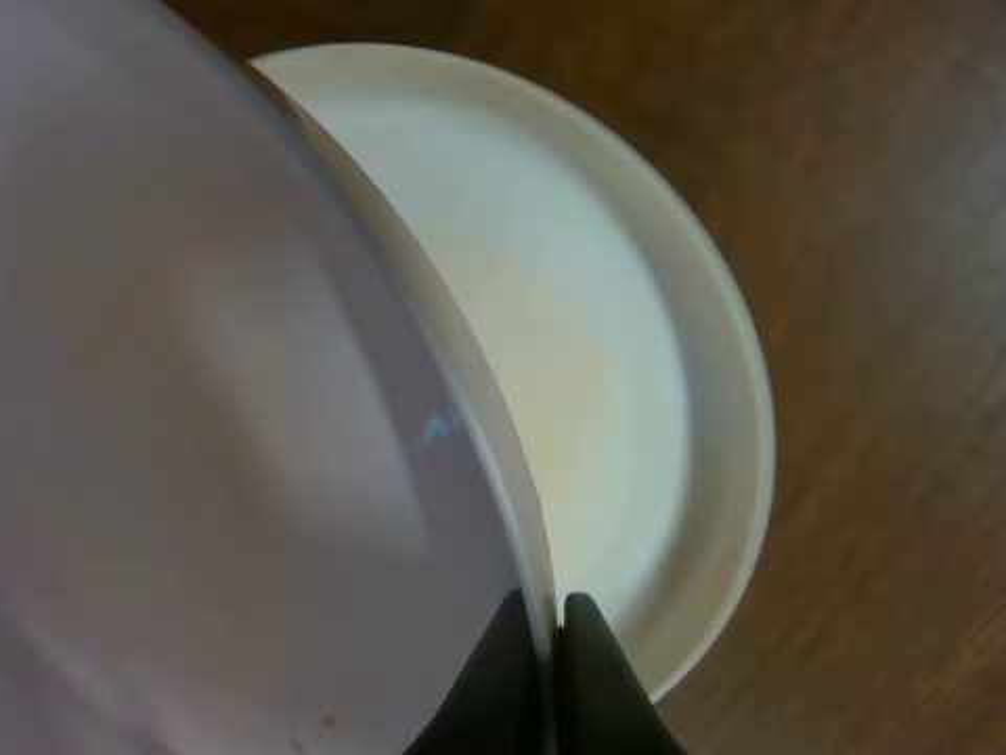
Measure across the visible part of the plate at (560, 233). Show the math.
Physical size ≈ 16.4 cm
Edges: (424, 51), (739, 596)
Apparent size = √((739 − 424)² + (596 − 51)²) = 629 px
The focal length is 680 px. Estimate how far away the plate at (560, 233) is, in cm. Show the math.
Depth = focal length × physical size ÷ apparent size = 680 × 16.4 ÷ 629 = 17.7 cm
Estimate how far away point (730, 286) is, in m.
0.167
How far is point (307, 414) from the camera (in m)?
0.105
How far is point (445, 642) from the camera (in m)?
0.104
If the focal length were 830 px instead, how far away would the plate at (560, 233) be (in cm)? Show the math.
Depth = focal length × physical size ÷ apparent size = 830 × 16.4 ÷ 629 = 21.6 cm
